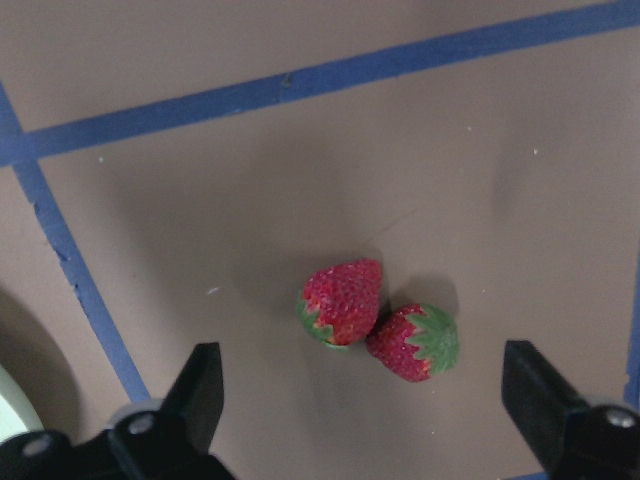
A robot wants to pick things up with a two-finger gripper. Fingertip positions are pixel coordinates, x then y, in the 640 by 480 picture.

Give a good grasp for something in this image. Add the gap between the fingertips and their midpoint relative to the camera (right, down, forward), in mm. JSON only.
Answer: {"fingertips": [[326, 361], [348, 208]], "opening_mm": 73, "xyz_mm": [4, 22, 192]}

